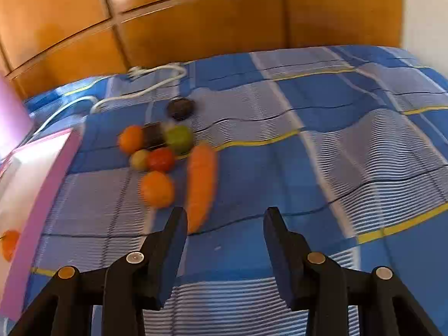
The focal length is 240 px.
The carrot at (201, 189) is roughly 1.1 inches across.
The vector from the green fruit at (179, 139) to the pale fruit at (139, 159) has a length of 2.1 inches.
